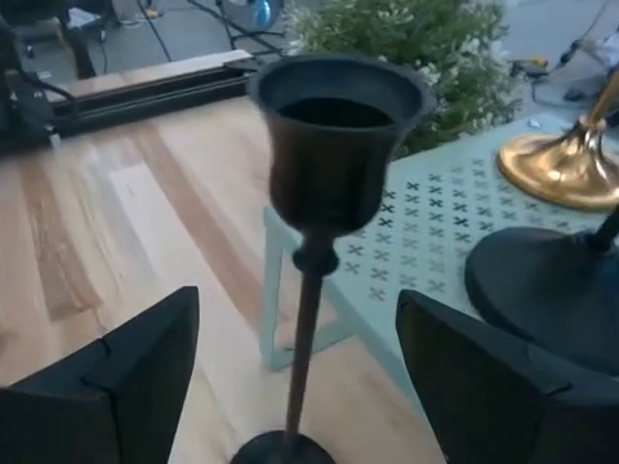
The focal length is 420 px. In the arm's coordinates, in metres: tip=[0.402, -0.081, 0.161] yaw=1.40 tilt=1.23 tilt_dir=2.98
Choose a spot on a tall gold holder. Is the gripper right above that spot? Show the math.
Tall gold holder: pixel (561, 168)
Going straight down, the gripper lands at: (299, 305)
Gap right in the picture ≈ 0.139 m
Gap up in the picture ≈ 0.108 m
Picture right, in the arm's axes = (cos(yaw), sin(yaw)) = (cos(1.40), sin(1.40)) = (0.170, 0.985)
Picture up, in the arm's axes = (-sin(yaw), cos(yaw)) = (-0.985, 0.170)
Move = gap right × picture right + gap up × picture up = 0.139 × (0.170, 0.985) + 0.108 × (-0.985, 0.170) = (-0.083, 0.155) m
New position = tip + move = (0.402, -0.081) + (-0.083, 0.155) = (0.319, 0.074) m
Distance to move = √((-0.083)² + 0.155²) = 0.176 m
Lined up (within 0.02 m)? 0.176 ≥ 0.02, so no
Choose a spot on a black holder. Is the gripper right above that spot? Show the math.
Black holder: pixel (556, 289)
Going straight down, the gripper lands at: (299, 305)
Gap right in the picture ≈ 0.091 m
Gap up in the picture ≈ 0.026 m
Picture right, in the arm's axes = (cos(yaw), sin(yaw)) = (cos(1.40), sin(1.40)) = (0.170, 0.985)
Picture up, in the arm's axes = (-sin(yaw), cos(yaw)) = (-0.985, 0.170)
Move = gap right × picture right + gap up × picture up = 0.091 × (0.170, 0.985) + 0.026 × (-0.985, 0.170) = (-0.010, 0.094) m
New position = tip + move = (0.402, -0.081) + (-0.010, 0.094) = (0.392, 0.013) m
Distance to move = √((-0.010)² + 0.094²) = 0.095 m
Lined up (within 0.02 m)? 0.095 ≥ 0.02, so no
